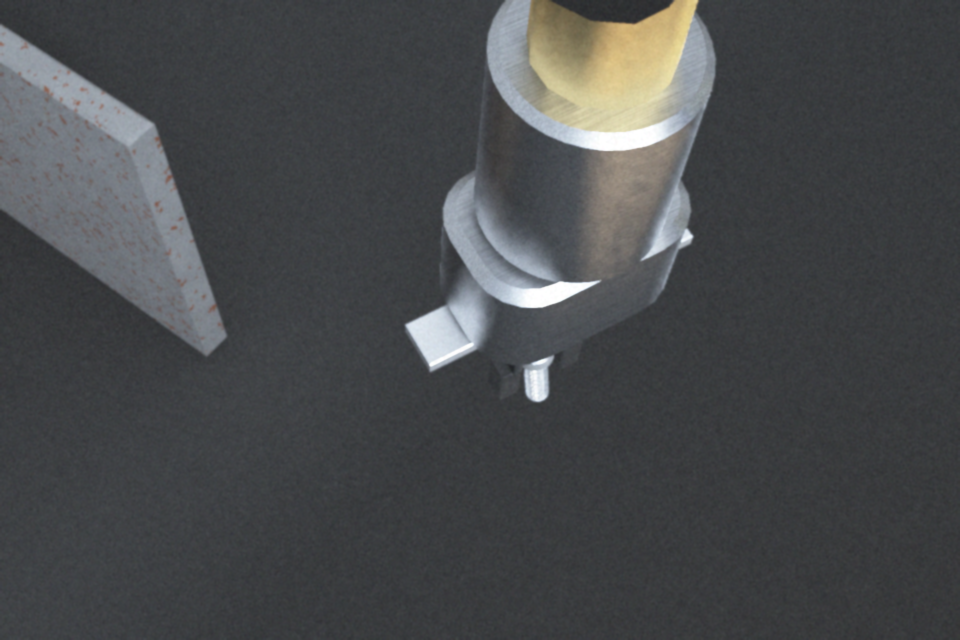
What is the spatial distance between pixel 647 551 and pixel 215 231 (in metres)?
0.683

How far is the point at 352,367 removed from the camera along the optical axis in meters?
1.570

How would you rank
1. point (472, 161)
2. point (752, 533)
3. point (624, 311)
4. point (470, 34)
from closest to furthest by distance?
1. point (624, 311)
2. point (752, 533)
3. point (472, 161)
4. point (470, 34)

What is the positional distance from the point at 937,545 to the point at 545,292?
1170 mm

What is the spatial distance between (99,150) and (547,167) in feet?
3.411

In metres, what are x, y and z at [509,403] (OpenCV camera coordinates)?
(0.035, 0.098, 1.541)

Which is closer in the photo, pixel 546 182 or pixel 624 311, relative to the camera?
pixel 546 182

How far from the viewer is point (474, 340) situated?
0.443 metres

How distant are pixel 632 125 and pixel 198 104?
153.8 cm

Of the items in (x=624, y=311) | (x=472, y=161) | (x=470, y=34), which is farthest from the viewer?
(x=470, y=34)

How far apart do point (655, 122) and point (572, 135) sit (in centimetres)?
2.2

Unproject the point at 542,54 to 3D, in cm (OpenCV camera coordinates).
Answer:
(1.6, -6.8, 33.4)

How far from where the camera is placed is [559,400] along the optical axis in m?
1.543

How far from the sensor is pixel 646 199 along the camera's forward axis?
36.7 centimetres

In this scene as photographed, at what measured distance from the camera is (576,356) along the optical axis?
1.743 feet

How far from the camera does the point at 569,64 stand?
0.328 m

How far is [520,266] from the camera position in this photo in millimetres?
402

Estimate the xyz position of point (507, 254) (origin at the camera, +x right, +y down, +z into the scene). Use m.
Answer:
(0.008, -0.020, 0.402)

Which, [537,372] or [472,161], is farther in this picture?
[472,161]

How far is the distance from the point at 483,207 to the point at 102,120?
946 mm

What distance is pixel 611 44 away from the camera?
0.316m

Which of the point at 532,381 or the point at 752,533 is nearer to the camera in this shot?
the point at 532,381

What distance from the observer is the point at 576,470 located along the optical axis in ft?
4.902
